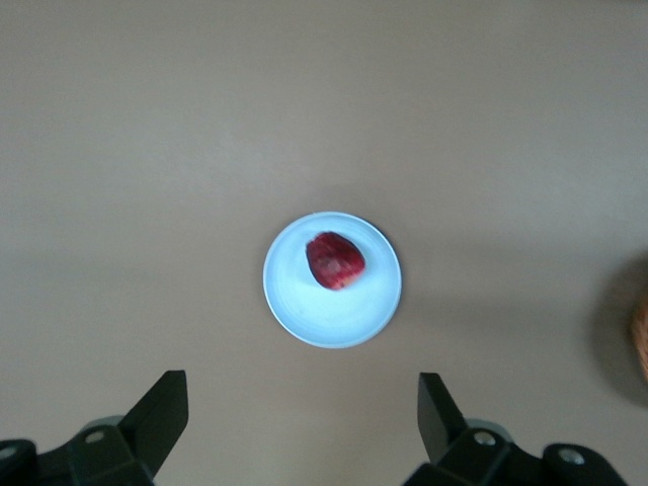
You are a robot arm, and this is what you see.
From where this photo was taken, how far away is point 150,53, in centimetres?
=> Point 150,53 sits about 57.4 centimetres away.
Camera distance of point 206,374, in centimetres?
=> I'd say 62.9 centimetres.
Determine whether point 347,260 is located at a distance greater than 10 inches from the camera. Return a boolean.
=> true
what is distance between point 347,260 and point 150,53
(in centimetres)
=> Roughly 42.2 centimetres.
